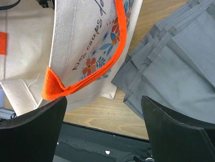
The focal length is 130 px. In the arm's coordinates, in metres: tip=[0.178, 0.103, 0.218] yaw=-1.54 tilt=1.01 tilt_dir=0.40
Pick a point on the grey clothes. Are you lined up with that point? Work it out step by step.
Grey clothes: pixel (174, 64)
Going straight down, the gripper lands at: (145, 92)
Gap right in the image ≈ 0.066 m
Gap up in the image ≈ 0.057 m
Image right, in the arm's axes = (cos(yaw), sin(yaw)) = (cos(-1.54), sin(-1.54)) = (0.031, -1.000)
Image up, in the arm's axes = (-sin(yaw), cos(yaw)) = (1.000, 0.031)
Move = gap right × image right + gap up × image up = 0.066 × (0.031, -1.000) + 0.057 × (1.000, 0.031) = (0.059, -0.064) m
Goal = tip + move = (0.178, 0.103) + (0.059, -0.064) = (0.237, 0.039) m
Length of the move = √(0.059² + (-0.064)²) = 0.087 m
Lined up (within 0.02 m)? 0.087 ≥ 0.02, so no
